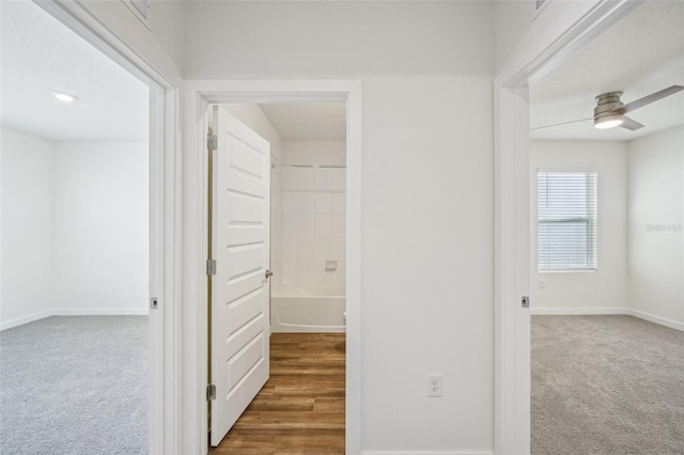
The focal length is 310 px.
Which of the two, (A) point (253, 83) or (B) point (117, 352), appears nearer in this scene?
(A) point (253, 83)

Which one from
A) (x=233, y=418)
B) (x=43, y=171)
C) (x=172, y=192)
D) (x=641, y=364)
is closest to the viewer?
(x=172, y=192)

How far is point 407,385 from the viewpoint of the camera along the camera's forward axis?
175 centimetres

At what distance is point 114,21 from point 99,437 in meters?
2.30

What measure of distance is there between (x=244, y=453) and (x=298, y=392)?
704 millimetres

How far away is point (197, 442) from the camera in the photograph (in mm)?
1713

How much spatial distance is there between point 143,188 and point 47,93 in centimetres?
183

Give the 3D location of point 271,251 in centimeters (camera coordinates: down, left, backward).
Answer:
(32, 92, -416)

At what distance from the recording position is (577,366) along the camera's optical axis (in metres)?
2.97

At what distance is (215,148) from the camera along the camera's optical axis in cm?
190

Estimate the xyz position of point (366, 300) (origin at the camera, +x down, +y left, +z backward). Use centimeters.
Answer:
(41, -13, -176)

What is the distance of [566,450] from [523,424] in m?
0.53

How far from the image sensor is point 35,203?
4.39m

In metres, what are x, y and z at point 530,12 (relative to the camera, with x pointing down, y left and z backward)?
(-0.98, -0.86, -1.43)

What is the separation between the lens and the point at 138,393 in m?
2.46

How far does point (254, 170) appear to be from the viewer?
236cm

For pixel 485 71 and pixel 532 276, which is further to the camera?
pixel 532 276

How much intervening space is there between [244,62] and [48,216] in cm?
474

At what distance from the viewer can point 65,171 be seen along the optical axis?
182 inches

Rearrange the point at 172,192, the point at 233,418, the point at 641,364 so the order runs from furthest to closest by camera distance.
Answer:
1. the point at 641,364
2. the point at 233,418
3. the point at 172,192

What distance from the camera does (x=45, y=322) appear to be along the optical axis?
4.32 m

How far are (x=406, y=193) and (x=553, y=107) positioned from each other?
2856 mm

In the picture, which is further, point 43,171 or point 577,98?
point 43,171
